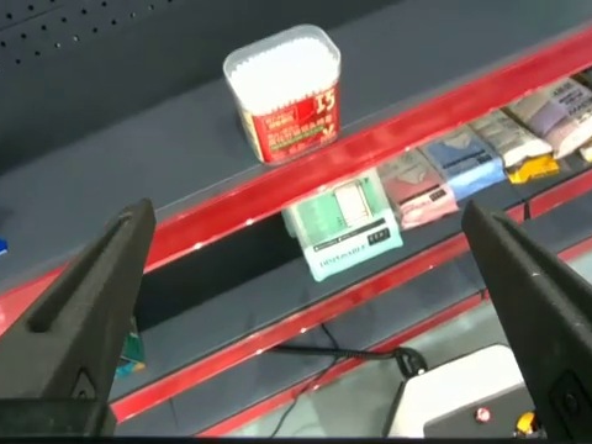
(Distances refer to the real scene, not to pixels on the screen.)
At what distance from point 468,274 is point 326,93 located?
96.1cm

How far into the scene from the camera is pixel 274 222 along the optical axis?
81.3 centimetres

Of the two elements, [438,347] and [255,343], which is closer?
[255,343]

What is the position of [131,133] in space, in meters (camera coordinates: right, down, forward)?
(-0.165, -0.089, 0.409)

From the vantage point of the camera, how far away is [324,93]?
0.312 m

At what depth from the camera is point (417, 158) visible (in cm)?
80.5

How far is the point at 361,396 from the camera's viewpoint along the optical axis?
1.087 m

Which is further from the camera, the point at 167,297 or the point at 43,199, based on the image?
the point at 167,297

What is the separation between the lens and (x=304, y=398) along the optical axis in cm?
109.2

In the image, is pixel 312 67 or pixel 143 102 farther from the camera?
pixel 143 102

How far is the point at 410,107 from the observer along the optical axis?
374mm

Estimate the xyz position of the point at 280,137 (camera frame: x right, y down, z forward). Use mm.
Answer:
(-12, -69, 336)

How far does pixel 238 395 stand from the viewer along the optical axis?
3.277 feet

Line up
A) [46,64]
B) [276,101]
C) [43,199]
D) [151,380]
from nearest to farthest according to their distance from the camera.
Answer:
1. [276,101]
2. [43,199]
3. [46,64]
4. [151,380]

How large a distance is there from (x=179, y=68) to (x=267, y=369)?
0.791 meters

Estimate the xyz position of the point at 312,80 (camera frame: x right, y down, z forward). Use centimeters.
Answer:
(1.3, -10.2, 30.0)

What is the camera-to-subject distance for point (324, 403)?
3.558ft

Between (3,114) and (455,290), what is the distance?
3.449ft

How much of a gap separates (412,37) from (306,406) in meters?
0.956

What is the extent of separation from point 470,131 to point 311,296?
0.458 metres

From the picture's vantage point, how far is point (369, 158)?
1.268 ft

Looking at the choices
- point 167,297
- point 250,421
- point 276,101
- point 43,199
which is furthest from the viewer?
point 250,421

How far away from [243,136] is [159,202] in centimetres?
10.0
